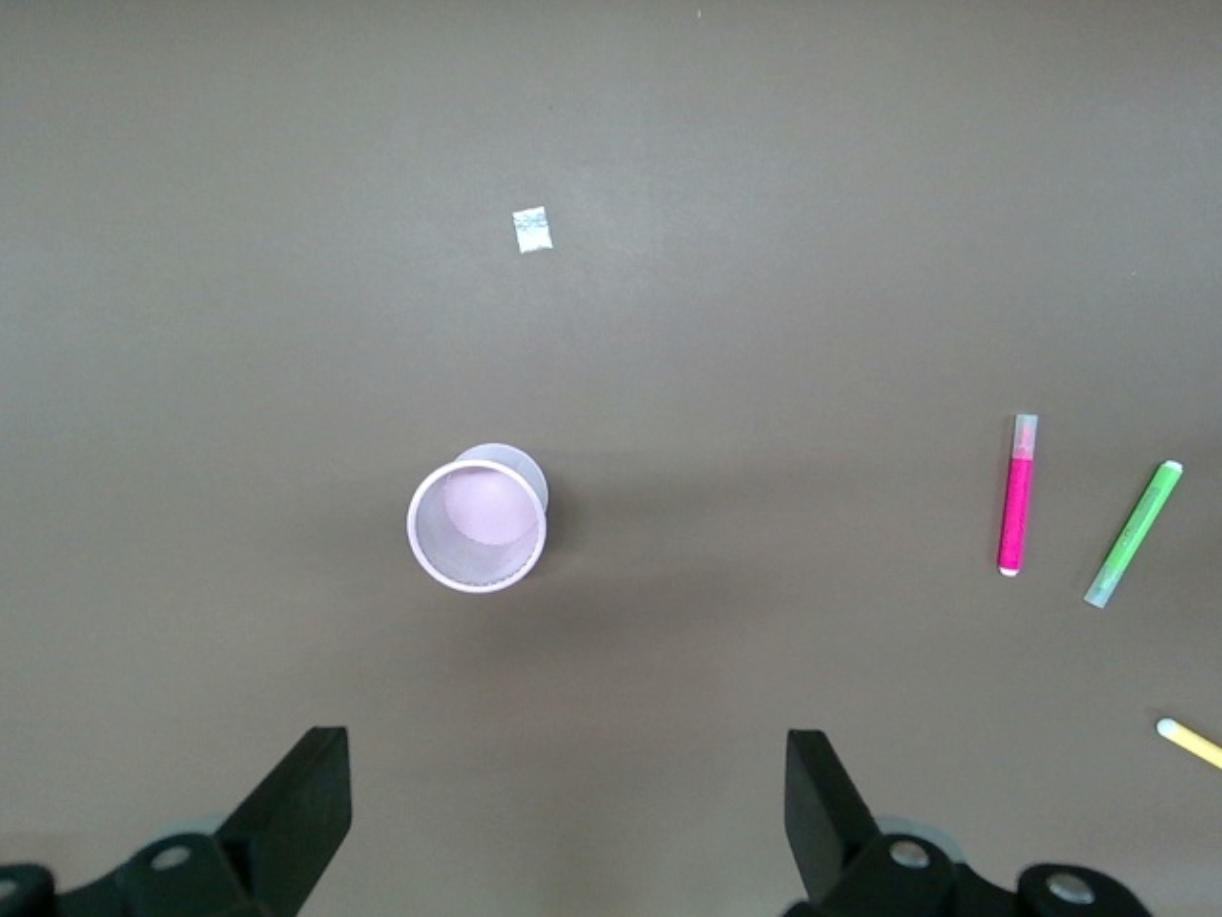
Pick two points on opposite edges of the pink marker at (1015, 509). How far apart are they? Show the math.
Physical size ≈ 13.1 cm
Edge pixels: (1008, 576), (1027, 414)
Size in pixels = √((1027 - 1008)² + (576 - 414)²) = 163 px
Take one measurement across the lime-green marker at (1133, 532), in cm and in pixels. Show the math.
Physical size ≈ 12.9 cm
Edge pixels: (1092, 603), (1174, 463)
Size in pixels = √((1174 - 1092)² + (603 - 463)²) = 162 px
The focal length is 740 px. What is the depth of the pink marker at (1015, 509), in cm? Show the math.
Distance = focal length × physical size / size in pixels = 740 × 13.1 / 163 = 59.5 cm
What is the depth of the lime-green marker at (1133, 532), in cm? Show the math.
Distance = focal length × physical size / size in pixels = 740 × 12.9 / 162 = 58.9 cm
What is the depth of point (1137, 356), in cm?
58.1
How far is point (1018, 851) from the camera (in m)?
0.657
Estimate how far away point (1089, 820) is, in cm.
65.3
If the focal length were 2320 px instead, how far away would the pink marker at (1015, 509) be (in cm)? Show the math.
Distance = focal length × physical size / size in pixels = 2320 × 13.1 / 163 = 186.5 cm
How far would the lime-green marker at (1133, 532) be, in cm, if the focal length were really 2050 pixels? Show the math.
Distance = focal length × physical size / size in pixels = 2050 × 12.9 / 162 = 163.2 cm
